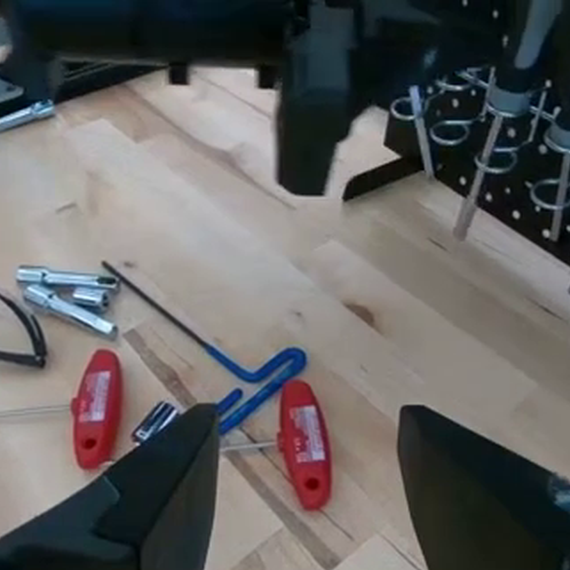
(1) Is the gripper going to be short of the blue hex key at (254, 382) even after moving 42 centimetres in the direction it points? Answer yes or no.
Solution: No.
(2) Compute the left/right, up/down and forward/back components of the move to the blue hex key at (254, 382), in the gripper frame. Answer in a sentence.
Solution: Go 1.2 centimetres left, 10.1 centimetres down and 21.7 centimetres forward.
